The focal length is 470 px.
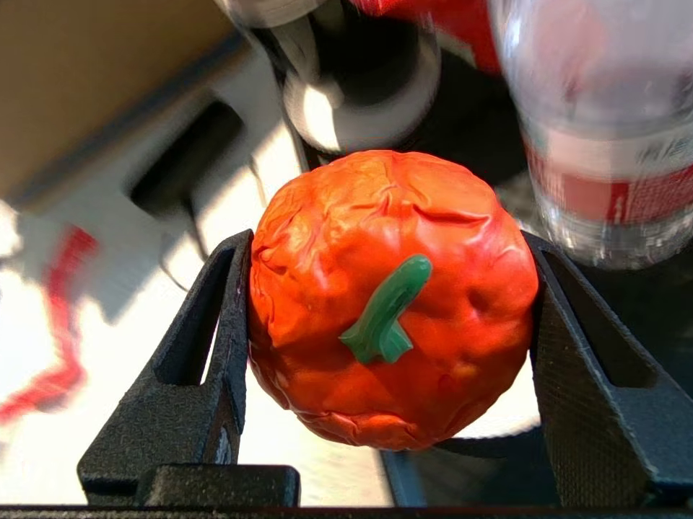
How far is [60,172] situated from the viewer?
41.9 cm

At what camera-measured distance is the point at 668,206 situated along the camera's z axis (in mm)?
151

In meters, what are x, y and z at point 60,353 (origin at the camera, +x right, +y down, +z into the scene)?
(-0.228, 0.075, 0.371)

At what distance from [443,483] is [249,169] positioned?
0.250m

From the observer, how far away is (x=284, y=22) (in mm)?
272

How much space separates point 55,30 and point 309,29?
7.29 inches

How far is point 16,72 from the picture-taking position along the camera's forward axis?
335mm

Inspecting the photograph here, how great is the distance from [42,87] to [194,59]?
0.116 meters

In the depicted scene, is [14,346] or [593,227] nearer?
[593,227]

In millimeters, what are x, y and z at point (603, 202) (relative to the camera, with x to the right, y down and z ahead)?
(84, -19, 152)

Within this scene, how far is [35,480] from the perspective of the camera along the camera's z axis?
0.341 metres

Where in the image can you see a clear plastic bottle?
(626, 138)

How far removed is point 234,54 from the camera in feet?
1.282

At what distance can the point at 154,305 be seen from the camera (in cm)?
34.9

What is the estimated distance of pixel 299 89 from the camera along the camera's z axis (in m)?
0.341

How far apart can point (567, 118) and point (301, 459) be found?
0.221m

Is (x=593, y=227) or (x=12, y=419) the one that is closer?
(x=593, y=227)

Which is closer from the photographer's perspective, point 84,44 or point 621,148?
point 621,148
